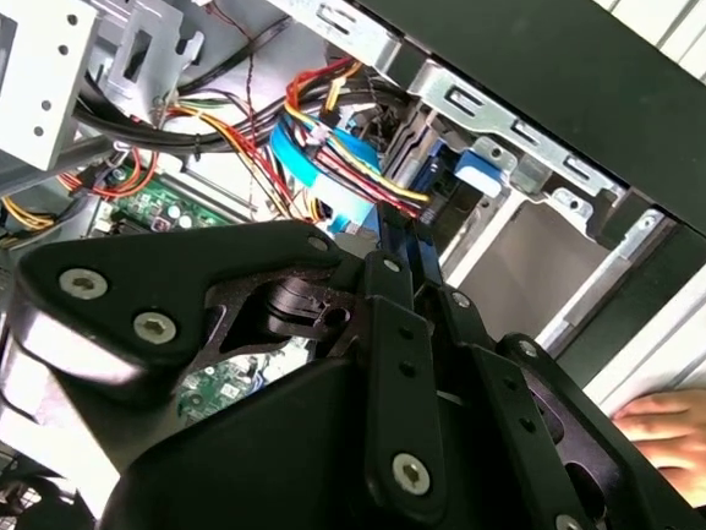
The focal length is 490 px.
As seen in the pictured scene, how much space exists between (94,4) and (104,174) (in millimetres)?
100

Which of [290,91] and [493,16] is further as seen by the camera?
[290,91]

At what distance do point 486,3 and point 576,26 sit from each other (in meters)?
0.028

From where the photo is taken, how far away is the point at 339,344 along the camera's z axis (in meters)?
0.108

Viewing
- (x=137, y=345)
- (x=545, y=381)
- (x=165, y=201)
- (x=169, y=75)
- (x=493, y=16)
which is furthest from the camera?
(x=165, y=201)

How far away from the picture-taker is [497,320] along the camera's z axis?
27.7 centimetres

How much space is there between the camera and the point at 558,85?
147 millimetres

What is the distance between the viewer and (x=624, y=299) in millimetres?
174

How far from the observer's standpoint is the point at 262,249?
0.102 metres

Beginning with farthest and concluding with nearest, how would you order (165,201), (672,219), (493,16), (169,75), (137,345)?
(165,201) → (169,75) → (672,219) → (493,16) → (137,345)

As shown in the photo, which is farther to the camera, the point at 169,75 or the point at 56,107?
the point at 169,75

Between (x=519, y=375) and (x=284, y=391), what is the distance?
0.162ft

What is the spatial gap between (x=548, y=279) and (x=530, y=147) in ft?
0.331

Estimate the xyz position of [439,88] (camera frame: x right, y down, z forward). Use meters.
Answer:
(0.028, -0.056, 0.154)

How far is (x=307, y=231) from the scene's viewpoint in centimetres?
11.7

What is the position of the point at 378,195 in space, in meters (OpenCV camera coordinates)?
(0.010, -0.026, 0.179)

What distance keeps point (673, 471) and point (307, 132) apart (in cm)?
39.0

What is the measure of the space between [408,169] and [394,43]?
1.94 inches

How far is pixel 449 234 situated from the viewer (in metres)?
0.189

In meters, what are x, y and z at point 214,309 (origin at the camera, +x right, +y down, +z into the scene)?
(-0.027, 0.009, 0.094)

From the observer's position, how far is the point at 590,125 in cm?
15.2

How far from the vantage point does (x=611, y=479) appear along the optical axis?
9.1 cm

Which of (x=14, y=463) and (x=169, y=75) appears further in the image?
(x=14, y=463)
